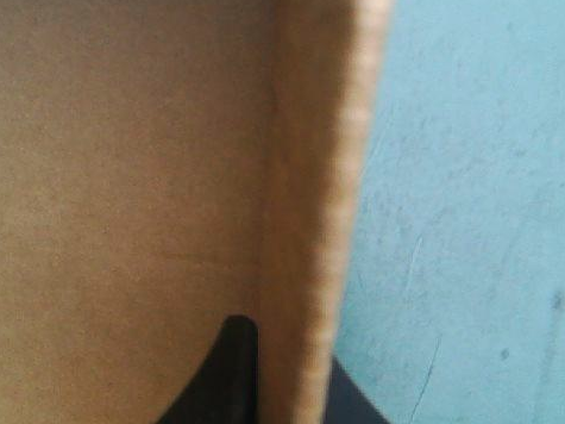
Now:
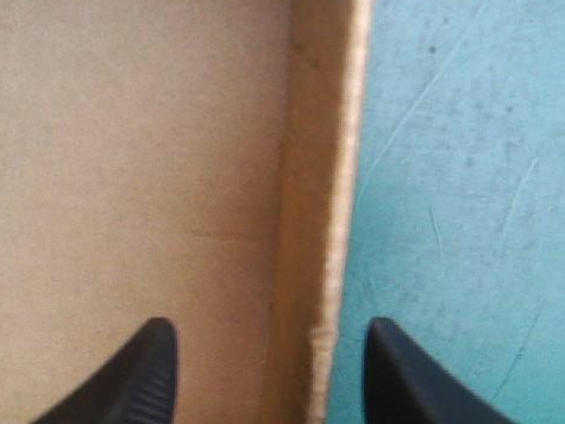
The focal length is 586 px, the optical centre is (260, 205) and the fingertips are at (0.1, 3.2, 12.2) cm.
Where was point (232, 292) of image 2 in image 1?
[211, 320]
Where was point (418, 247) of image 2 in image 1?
[352, 297]
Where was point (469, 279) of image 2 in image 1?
[389, 318]
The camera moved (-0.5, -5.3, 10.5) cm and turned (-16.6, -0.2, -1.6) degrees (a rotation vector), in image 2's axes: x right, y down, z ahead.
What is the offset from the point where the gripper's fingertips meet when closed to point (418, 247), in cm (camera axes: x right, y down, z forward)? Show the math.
In image 1: (352, 297)
Lens distortion: small
Without the rotation = (352, 297) rotated by (16.6, 0.2, 1.6) degrees = (354, 129)
Parallax in y = 129 - 247 = -118 px
Pixels from centre = 129 - 205 = -76 px
Depth = (focal length · move down - pixels from centre · move ahead) / parallax = (586 · (-5.3) - (-76) · 10.5) / (-118) = (-3105.8 - (-798)) / (-118) = -2307.8 / (-118) = 19.6 cm
Right of the camera = (x - centre x) · depth / focal length = (418 - 260) · 19.6 / 586 = 5.3 cm
Down from the camera = (y - centre y) · depth / focal length = (247 - 205) · 19.6 / 586 = 1.4 cm
Offset = (right, down, depth) - fingertips = (5.3, 1.4, 19.6) - (0.1, 3.2, 12.2) = (5.2, -1.8, 7.4) cm
Is that point where the fingertips would close? no
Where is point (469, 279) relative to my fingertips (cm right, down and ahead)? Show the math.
In image 1: (389, 318)
Lens distortion: small
Without the rotation = (389, 318) rotated by (16.6, 0.2, 1.6) degrees = (389, 150)
Parallax in y = 150 - 279 = -129 px
Pixels from centre = 150 - 205 = -55 px
Depth = (focal length · move down - pixels from centre · move ahead) / parallax = (586 · (-5.3) - (-55) · 10.5) / (-129) = (-3105.8 - (-577.5)) / (-129) = -2528.3 / (-129) = 19.6 cm
Right of the camera = (x - centre x) · depth / focal length = (469 - 260) · 19.6 / 586 = 7.0 cm
Down from the camera = (y - centre y) · depth / focal length = (279 - 205) · 19.6 / 586 = 2.5 cm
Offset = (right, down, depth) - fingertips = (7.0, 2.5, 19.6) - (0.1, 3.2, 12.2) = (6.9, -0.7, 7.4) cm
Is that point where the fingertips would close? no
